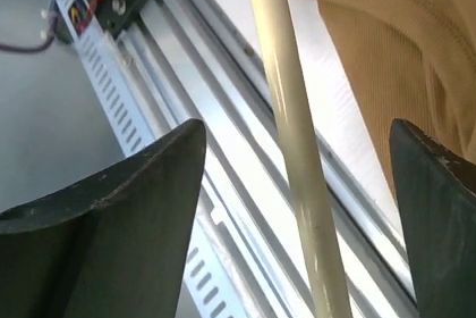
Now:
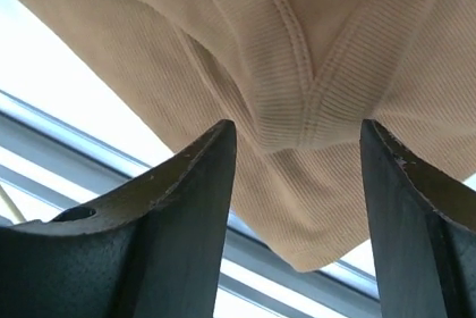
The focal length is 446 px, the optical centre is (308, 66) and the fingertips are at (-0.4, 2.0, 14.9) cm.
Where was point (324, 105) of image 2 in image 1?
out of view
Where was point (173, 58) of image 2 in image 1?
[414, 92]
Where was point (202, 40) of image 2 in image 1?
[443, 78]
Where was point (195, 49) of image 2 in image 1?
[435, 87]
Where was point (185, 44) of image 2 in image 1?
[428, 81]
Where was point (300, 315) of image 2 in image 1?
out of view
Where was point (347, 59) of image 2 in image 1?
out of view
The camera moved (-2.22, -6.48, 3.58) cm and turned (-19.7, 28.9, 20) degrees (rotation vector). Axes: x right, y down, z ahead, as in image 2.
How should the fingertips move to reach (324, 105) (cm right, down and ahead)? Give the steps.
Match in image 1: out of view, so can't triangulate
Depth by eye ≈ 14.8 cm
Right of the camera = (x - centre x) × depth / focal length = (324 - 308) × 14.8 / 446 = 0.5 cm
Down from the camera = (y - centre y) × depth / focal length = (105 - 66) × 14.8 / 446 = 1.3 cm
From the fingertips = (right, down, depth) - fingertips = (0.5, 1.3, 14.8) - (-0.4, 2.0, 14.9) = (0.9, -0.7, -0.1) cm
Is that point where the fingertips would close? yes
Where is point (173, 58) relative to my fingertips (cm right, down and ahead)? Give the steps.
Match in image 1: (414, 92)
Lens distortion: small
Corrected for the turn = (414, 92) rotated by (19.7, -28.9, -20) degrees = (160, -65)
Parallax in y = -65 - 58 = -123 px
Pixels from centre = -65 - 66 = -131 px
Depth = (focal length × move down - pixels from centre × move ahead) / parallax = (446 × (-6.48) - (-131) × 3.58) / (-123) = (-2890.08 - (-468.98)) / (-123) = -2421.1 / (-123) = 19.7 cm
Right of the camera = (x - centre x) × depth / focal length = (173 - 308) × 19.7 / 446 = -6.0 cm
Down from the camera = (y - centre y) × depth / focal length = (58 - 66) × 19.7 / 446 = -0.4 cm
From the fingertips = (right, down, depth) - fingertips = (-6.0, -0.4, 19.7) - (-0.4, 2.0, 14.9) = (-5.6, -2.4, 4.8) cm
Is that point where the fingertips would close? no
